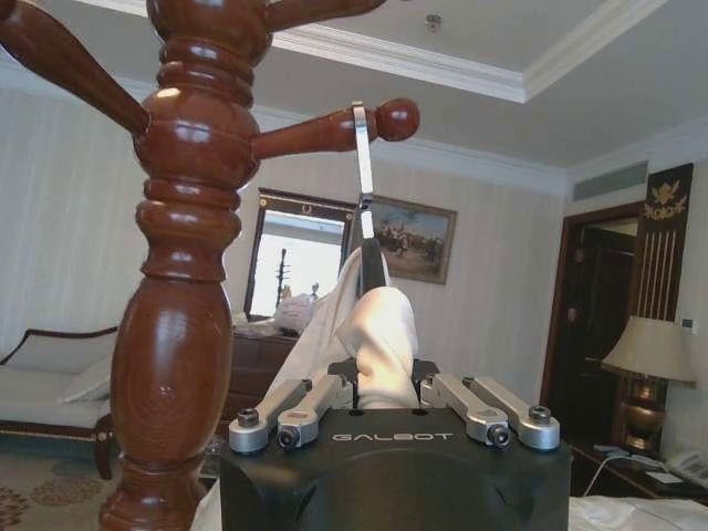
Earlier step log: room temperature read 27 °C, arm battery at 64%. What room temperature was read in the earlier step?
The room temperature was read as 27 °C.
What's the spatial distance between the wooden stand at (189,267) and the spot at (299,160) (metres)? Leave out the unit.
3.23
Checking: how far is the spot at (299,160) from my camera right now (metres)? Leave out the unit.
3.39
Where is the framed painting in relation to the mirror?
The framed painting hangs on the wall just to the right of the mirror.
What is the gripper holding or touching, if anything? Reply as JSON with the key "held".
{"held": "white or cream cloth on a hanger"}
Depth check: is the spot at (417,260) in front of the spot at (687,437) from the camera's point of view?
no
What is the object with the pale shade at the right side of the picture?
A table lamp
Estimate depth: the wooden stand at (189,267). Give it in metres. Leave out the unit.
0.29
